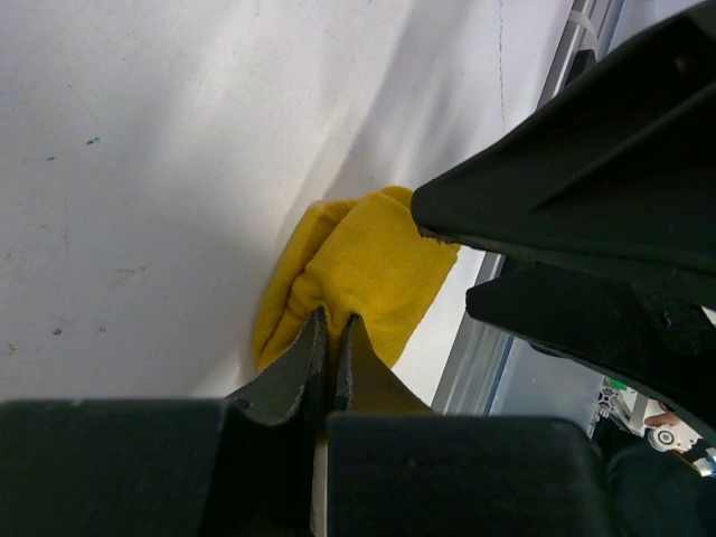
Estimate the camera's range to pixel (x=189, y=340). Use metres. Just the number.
0.133
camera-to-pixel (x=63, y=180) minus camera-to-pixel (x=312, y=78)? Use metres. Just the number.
-0.048
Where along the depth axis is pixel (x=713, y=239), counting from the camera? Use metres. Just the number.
0.086
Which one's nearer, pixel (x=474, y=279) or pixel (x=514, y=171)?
pixel (x=514, y=171)
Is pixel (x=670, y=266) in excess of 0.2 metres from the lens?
no
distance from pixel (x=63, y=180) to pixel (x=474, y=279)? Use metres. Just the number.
0.224
